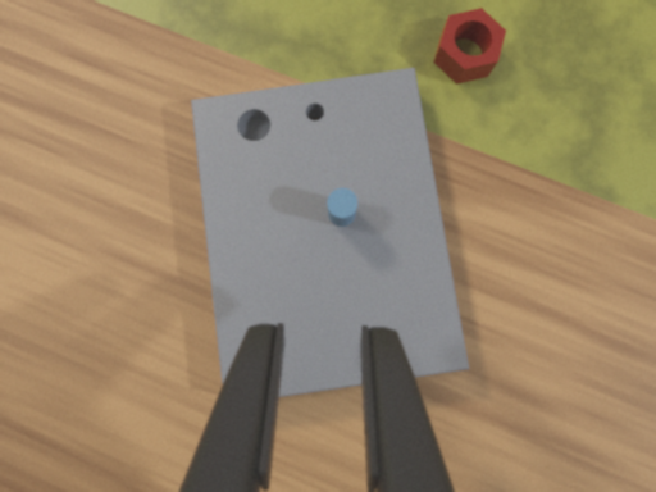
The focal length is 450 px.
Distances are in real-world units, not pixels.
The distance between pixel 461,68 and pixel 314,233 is 7.1 centimeters.
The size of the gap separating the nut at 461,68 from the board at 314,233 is 1.2 centimeters.
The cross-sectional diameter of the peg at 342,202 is 0.8 centimeters.
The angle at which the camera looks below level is 82°.
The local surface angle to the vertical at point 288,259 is 90°.
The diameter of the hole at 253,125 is 1.1 centimeters.
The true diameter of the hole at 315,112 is 0.6 centimeters.
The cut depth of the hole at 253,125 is 0.7 centimeters.
